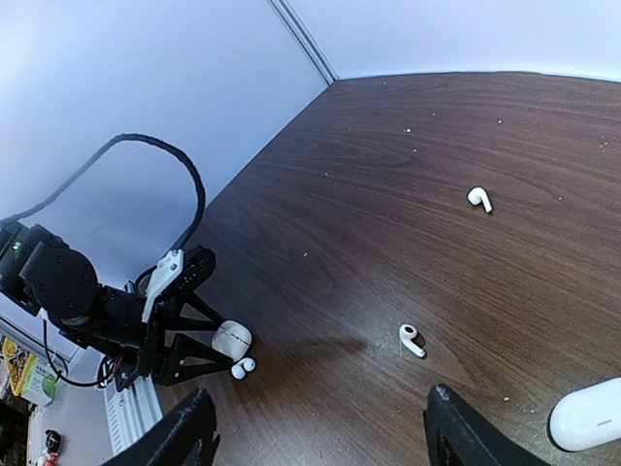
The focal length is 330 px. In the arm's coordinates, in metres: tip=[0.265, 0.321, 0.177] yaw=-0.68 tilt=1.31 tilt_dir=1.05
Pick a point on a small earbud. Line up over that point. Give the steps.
Small earbud: at (477, 194)
Going straight down, the gripper lands at: (442, 455)
Gap right in the picture ≈ 0.100 m
Gap up in the picture ≈ 0.218 m
Picture right, in the arm's axes = (cos(yaw), sin(yaw)) = (cos(-0.68), sin(-0.68)) = (0.778, -0.629)
Picture up, in the arm's axes = (-sin(yaw), cos(yaw)) = (0.629, 0.778)
Move = gap right × picture right + gap up × picture up = 0.100 × (0.778, -0.629) + 0.218 × (0.629, 0.778) = (0.215, 0.107) m
Goal = tip + move = (0.265, 0.321) + (0.215, 0.107) = (0.480, 0.428) m
Length of the move = √(0.215² + 0.107²) = 0.240 m
Lined up already (within 0.02 m)? 0.240 ≥ 0.02, so no
